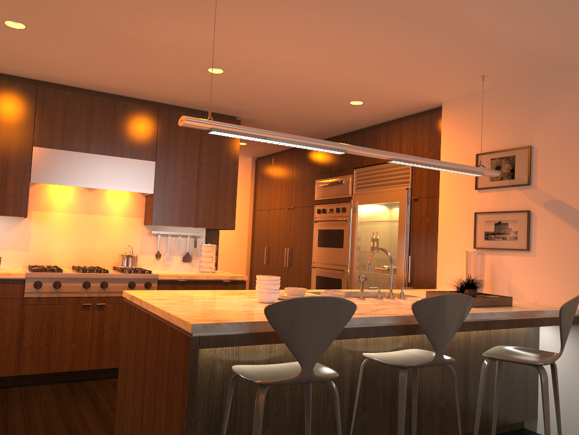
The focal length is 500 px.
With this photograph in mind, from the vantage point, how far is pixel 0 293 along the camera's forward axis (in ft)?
12.9

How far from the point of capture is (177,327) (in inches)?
85.7

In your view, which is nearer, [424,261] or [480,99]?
[480,99]

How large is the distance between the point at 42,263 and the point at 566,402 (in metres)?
4.45

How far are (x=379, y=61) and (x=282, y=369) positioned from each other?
233cm

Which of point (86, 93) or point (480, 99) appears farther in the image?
point (86, 93)

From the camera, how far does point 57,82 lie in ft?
14.7

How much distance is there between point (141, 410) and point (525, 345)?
259cm

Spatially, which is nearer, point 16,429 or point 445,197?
point 16,429

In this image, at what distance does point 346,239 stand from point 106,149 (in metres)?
2.72

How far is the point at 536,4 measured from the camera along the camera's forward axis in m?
2.69

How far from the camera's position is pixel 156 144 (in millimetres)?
4940

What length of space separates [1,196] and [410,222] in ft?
12.1

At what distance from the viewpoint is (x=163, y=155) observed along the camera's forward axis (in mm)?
4969

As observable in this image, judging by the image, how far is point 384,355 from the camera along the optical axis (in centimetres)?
274

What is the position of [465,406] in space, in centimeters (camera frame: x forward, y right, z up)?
(320, 112, -121)

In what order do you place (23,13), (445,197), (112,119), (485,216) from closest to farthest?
(23,13), (485,216), (445,197), (112,119)

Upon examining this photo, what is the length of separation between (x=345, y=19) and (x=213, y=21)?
0.81 m

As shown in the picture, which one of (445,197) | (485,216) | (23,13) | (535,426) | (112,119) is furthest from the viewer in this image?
(112,119)

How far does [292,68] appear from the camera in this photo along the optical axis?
12.6 feet

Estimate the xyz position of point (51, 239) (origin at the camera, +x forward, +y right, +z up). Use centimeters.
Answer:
(472, -225, -21)

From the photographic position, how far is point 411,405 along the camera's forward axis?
9.73ft

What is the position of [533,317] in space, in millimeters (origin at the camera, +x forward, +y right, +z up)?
(3096, 1507, -616)
